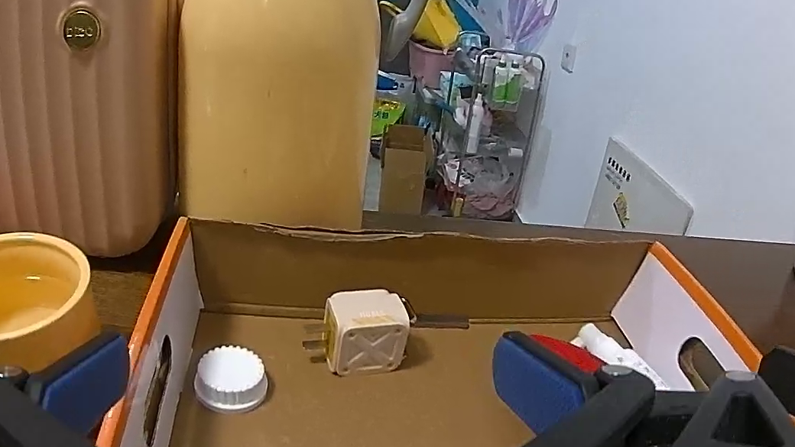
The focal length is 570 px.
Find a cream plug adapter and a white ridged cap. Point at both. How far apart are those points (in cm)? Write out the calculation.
Cream plug adapter: at (366, 333), depth: about 31.0 cm
White ridged cap: at (232, 378), depth: about 29.3 cm
Difference in the image plane: about 7.6 cm
Depth difference = 31.0 - 29.3 = 1.7 cm
Straight-line distance = sqrt(difference in the image plane^2 + depth difference^2) = sqrt(7.6^2 + 1.7^2) = 7.8 cm
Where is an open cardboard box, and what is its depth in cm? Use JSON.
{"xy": [232, 267], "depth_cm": 35.4}
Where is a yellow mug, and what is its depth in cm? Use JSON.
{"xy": [6, 310], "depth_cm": 29.0}
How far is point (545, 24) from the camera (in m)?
1.85
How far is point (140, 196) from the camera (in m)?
0.37
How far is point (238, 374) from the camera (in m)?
0.30
